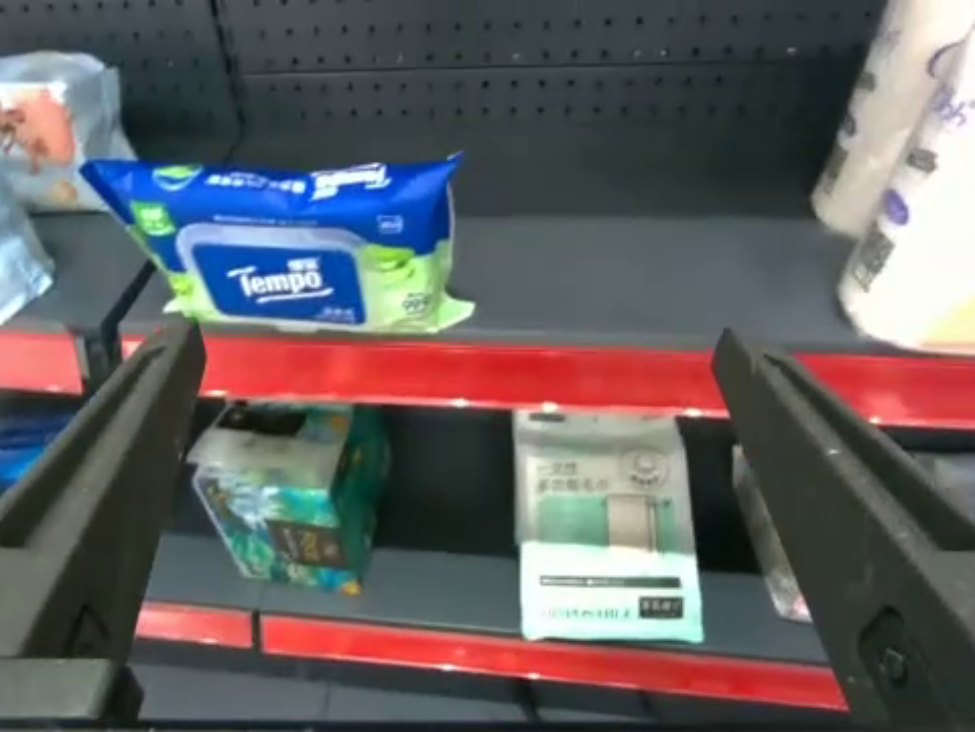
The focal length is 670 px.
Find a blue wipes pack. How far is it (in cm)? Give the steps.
Position in the image: (295, 251)
Edge pixels: (142, 248), (451, 242)
Apparent size = √((451 − 142)² + (248 − 242)²) = 309 px
Actual size ≈ 17.0 cm
Depth = focal length × actual size ÷ apparent size = 670 × 17.0 ÷ 309 = 36.9 cm
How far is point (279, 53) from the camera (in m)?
0.570
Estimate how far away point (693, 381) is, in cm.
37.8
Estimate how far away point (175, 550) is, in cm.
72.5
